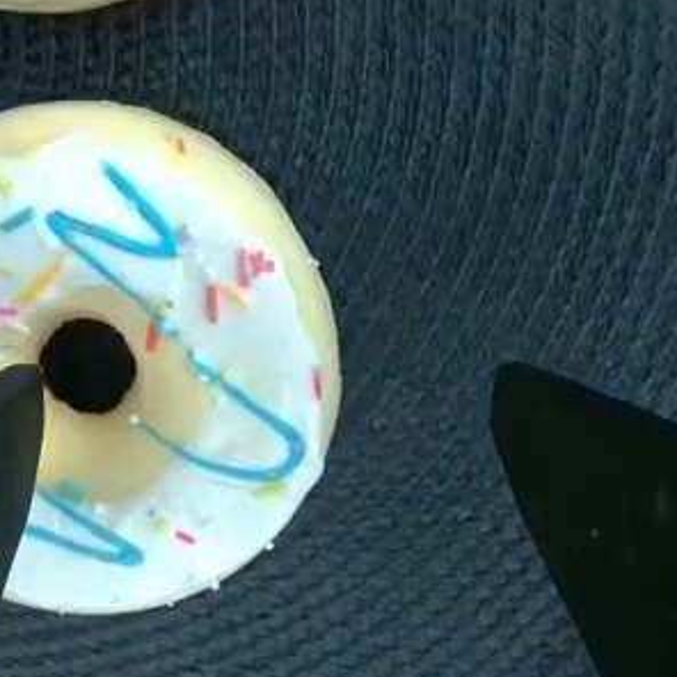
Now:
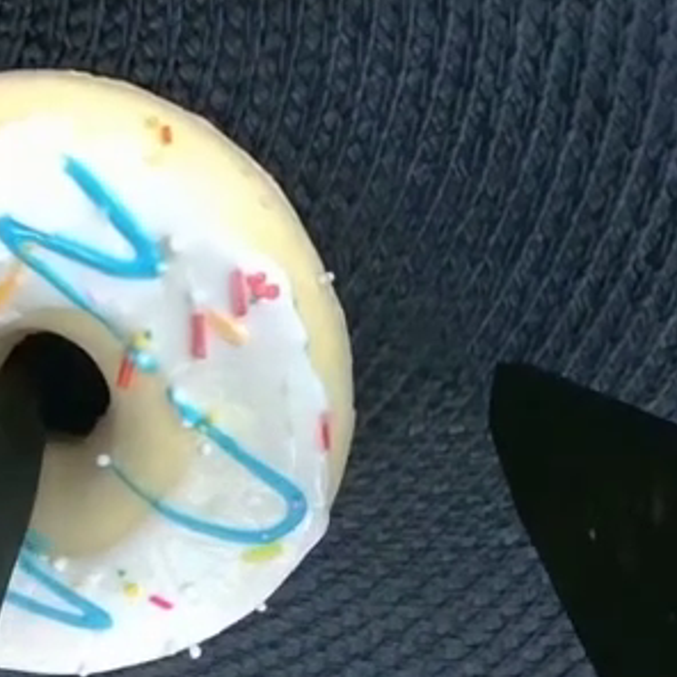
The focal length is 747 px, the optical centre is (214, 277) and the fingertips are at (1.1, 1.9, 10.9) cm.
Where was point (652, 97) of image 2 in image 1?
[561, 140]
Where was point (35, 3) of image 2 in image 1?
[56, 69]
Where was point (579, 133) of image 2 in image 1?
[504, 170]
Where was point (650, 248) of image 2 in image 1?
[567, 264]
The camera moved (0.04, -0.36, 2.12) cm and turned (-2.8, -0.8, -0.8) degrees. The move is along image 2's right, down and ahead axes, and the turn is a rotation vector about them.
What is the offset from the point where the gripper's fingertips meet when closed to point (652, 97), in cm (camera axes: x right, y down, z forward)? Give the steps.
In image 1: (561, 140)
Lens distortion: small
Without the rotation = (561, 140) rotated by (2.8, 0.8, 0.8) degrees = (580, 106)
Disparity in x = 580 - 652 = -72 px
Pixels from centre = 580 - 214 = 366 px
Depth = (focal length * move right - pixels from centre * move ahead) / disparity = (747 * 0.04 - 366 * 2.12) / (-72) = (29.88 - 775.92) / (-72) = -746.04 / (-72) = 10.4 cm
Right of the camera = (x - centre x) * depth / focal length = (652 - 214) * 10.4 / 747 = 6.1 cm
Down from the camera = (y - centre y) * depth / focal length = (97 - 277) * 10.4 / 747 = -2.5 cm
Offset = (right, down, depth) - fingertips = (6.1, -2.5, 10.4) - (1.1, 1.9, 10.9) = (5.0, -4.4, -0.5) cm
Between the fingers? no
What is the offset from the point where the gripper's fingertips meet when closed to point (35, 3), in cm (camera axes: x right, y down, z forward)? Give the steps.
In image 1: (56, 69)
Lens distortion: small
Without the rotation = (56, 69) rotated by (2.8, 0.8, 0.8) degrees = (68, 28)
Disparity in x = 68 - 35 = 33 px
Pixels from centre = 68 - 214 = -146 px
Depth = (focal length * move right - pixels from centre * move ahead) / disparity = (747 * 0.04 - (-146) * 2.12) / 33 = (29.88 - (-309.52)) / 33 = 339.4 / 33 = 10.3 cm
Right of the camera = (x - centre x) * depth / focal length = (35 - 214) * 10.3 / 747 = -2.5 cm
Down from the camera = (y - centre y) * depth / focal length = (3 - 277) * 10.3 / 747 = -3.8 cm
Offset = (right, down, depth) - fingertips = (-2.5, -3.8, 10.3) - (1.1, 1.9, 10.9) = (-3.6, -5.7, -0.6) cm
Between the fingers? no
